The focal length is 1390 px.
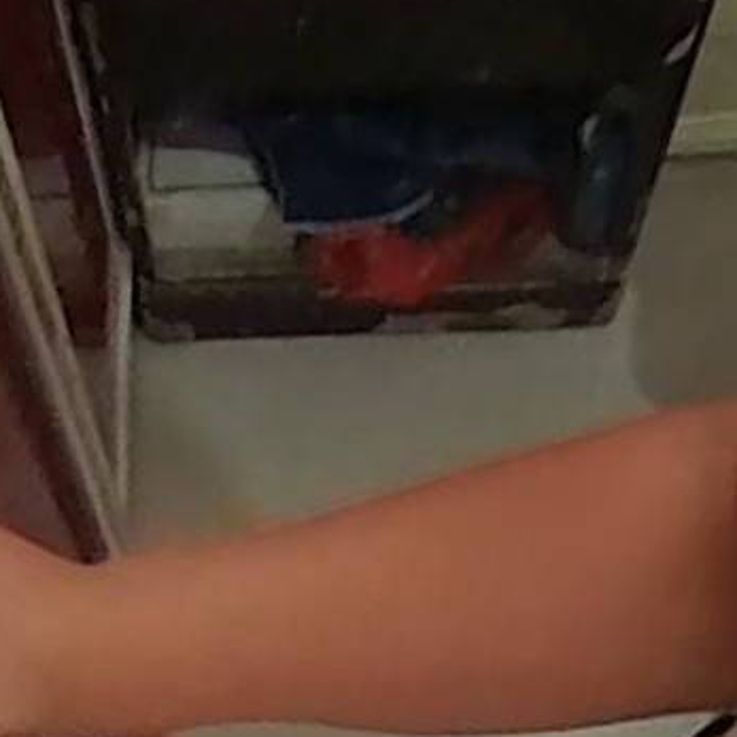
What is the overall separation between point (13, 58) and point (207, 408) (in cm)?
61.9

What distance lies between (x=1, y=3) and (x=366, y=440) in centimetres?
81.8

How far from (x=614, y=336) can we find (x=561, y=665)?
1492mm

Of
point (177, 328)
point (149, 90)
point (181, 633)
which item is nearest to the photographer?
point (181, 633)

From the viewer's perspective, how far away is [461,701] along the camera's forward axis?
42.0 cm

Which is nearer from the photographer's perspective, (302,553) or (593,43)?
(302,553)

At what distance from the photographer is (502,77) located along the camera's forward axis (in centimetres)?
148.8

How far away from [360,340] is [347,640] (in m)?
1.44

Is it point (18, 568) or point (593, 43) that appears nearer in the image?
point (18, 568)

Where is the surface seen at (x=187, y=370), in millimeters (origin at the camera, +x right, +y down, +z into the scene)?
(-243, 3, 1859)

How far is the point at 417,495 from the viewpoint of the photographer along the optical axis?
16.85 inches

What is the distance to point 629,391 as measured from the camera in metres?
1.95

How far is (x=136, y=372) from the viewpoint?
1.84 m

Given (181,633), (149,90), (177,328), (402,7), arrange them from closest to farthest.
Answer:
1. (181,633)
2. (402,7)
3. (149,90)
4. (177,328)

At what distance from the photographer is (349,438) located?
191.1 centimetres

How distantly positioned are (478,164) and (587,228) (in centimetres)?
20.0

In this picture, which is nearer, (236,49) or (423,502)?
(423,502)

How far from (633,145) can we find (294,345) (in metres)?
0.51

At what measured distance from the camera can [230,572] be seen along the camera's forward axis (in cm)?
40.6

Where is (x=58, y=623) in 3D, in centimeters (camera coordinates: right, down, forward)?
(-8.9, 7.4, 39.6)

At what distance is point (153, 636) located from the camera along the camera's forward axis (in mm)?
399

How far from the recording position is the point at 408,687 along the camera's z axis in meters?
0.41

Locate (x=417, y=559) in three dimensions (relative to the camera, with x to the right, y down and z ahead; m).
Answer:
(0.014, 0.056, 0.408)
